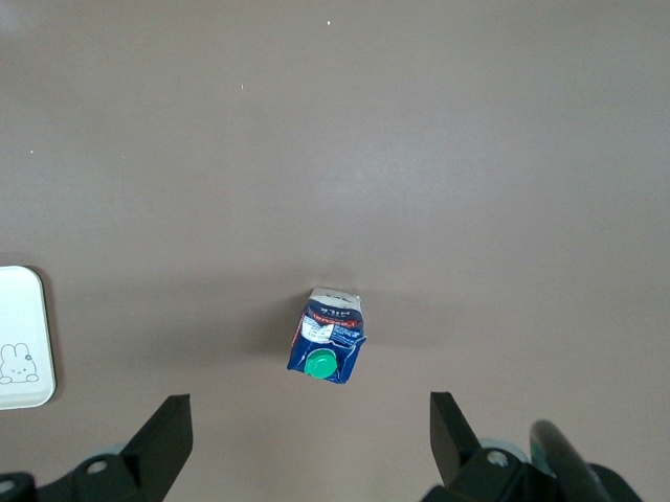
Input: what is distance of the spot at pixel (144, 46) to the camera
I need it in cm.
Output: Somewhere near 58.1 centimetres.
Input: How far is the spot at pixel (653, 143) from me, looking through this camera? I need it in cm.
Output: Its depth is about 60.7 centimetres.
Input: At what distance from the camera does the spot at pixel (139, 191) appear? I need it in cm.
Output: Estimated at 60.2 centimetres.
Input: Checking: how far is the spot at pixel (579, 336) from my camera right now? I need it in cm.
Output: About 63.6 centimetres.
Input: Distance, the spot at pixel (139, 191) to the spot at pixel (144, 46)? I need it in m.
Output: Somewhere around 0.210 metres.
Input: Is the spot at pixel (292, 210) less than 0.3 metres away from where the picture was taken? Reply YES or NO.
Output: NO
